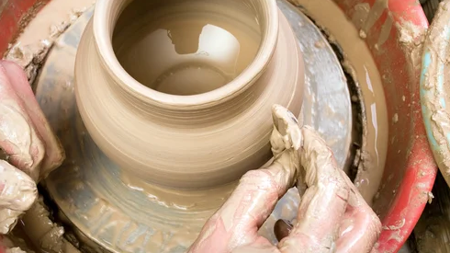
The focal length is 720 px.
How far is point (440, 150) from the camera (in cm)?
60.0
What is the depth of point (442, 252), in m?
0.774
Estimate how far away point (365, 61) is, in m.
0.728
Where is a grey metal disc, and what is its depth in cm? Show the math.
Pixel: (140, 212)
Edges: (52, 199), (347, 91)
Size in the image = √((347 − 52)² + (199 − 91)²) = 314 px
Actual size ≈ 29.0 cm
Depth = focal length × actual size / size in the image = 720 × 29.0 / 314 = 66.5 cm
